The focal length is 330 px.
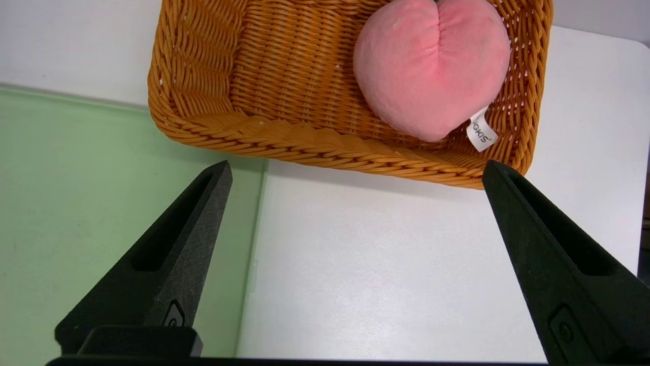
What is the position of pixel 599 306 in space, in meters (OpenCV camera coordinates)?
(0.054, 0.024, 0.065)

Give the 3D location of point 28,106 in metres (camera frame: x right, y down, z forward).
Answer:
(-0.281, -0.074, 0.307)

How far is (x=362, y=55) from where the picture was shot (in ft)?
0.857

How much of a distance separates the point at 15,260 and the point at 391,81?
14.61 inches

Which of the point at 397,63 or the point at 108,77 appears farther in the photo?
the point at 108,77

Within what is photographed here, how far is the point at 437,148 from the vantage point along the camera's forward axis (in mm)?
322

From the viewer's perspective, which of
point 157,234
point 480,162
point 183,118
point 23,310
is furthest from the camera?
point 23,310

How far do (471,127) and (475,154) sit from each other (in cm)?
2.4

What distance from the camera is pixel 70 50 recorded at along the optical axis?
31.4 centimetres

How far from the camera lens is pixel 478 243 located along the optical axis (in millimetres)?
341

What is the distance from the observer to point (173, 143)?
318mm

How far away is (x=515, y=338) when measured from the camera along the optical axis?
1.111 feet

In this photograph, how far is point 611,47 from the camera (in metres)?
0.370

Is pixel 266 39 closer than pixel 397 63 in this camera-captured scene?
No

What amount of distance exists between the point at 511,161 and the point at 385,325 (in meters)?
0.194

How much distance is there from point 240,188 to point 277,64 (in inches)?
4.92

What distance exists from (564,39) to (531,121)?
0.192 m

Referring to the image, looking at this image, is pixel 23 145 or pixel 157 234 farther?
pixel 23 145

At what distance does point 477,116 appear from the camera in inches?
10.79

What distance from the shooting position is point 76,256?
0.306 m

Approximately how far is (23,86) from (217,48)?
0.633ft

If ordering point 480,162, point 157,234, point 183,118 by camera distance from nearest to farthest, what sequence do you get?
point 157,234 → point 183,118 → point 480,162

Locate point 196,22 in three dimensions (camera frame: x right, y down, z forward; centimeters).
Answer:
(-10.4, -12.9, 25.9)
